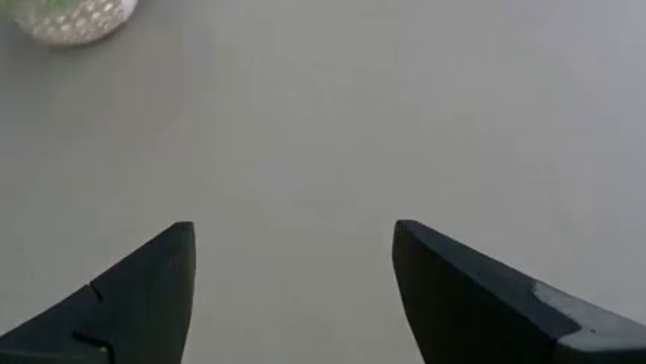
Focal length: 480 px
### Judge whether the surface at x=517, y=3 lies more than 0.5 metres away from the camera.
No.

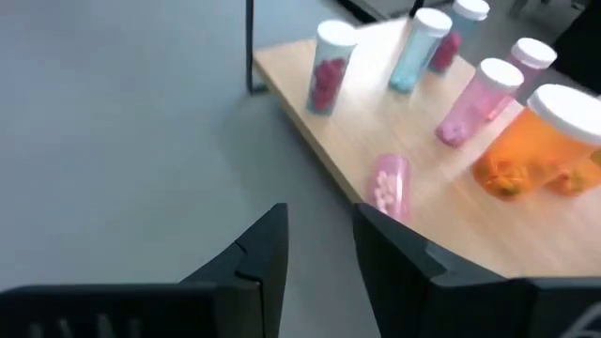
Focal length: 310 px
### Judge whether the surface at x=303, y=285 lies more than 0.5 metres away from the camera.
No.

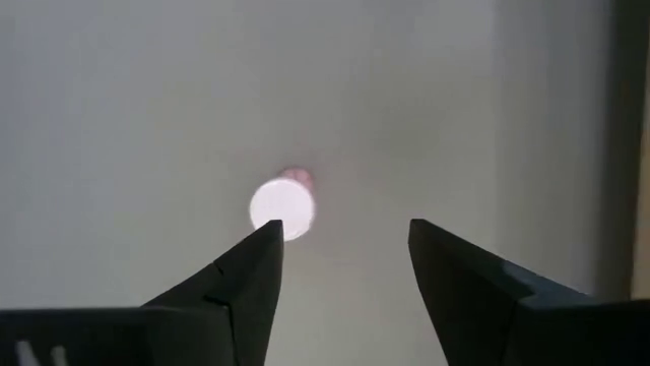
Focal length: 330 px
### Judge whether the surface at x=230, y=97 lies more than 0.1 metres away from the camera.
Yes.

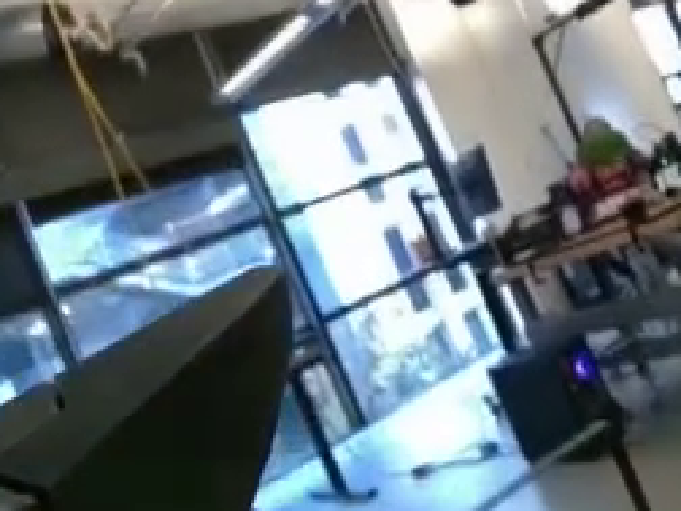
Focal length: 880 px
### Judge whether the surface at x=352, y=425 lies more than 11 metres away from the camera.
No.

